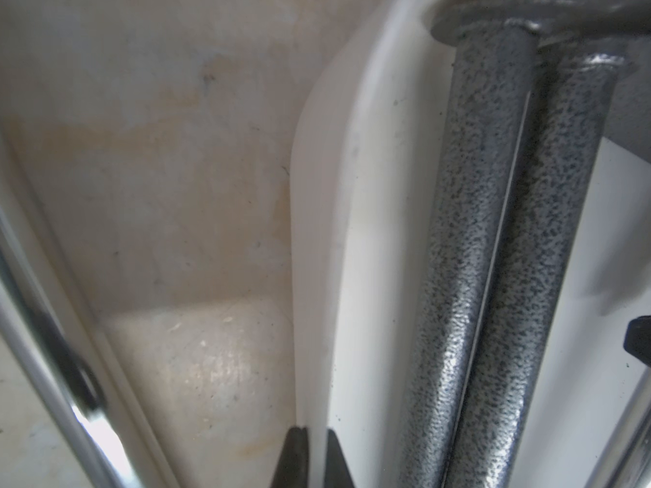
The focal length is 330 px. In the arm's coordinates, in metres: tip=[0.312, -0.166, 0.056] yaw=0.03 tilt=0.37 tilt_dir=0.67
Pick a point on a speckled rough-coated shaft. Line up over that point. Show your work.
Speckled rough-coated shaft: at (557, 159)
Where the gripper would land: (265, 347)
Gap right in the image ≈ 0.076 m
Gap up in the image ≈ 0.071 m
Image right, in the arm's axes = (cos(yaw), sin(yaw)) = (cos(0.03), sin(0.03)) = (1.000, 0.030)
Image up, in the arm's axes = (-sin(yaw), cos(yaw)) = (-0.030, 1.000)
Move = gap right × image right + gap up × image up = 0.076 × (1.000, 0.030) + 0.071 × (-0.030, 1.000) = (0.074, 0.073) m
New position = tip + move = (0.312, -0.166) + (0.074, 0.073) = (0.386, -0.093) m
Distance to move = √(0.074² + 0.073²) = 0.104 m
Lined up already (within 0.02 m)? 0.104 ≥ 0.02, so no
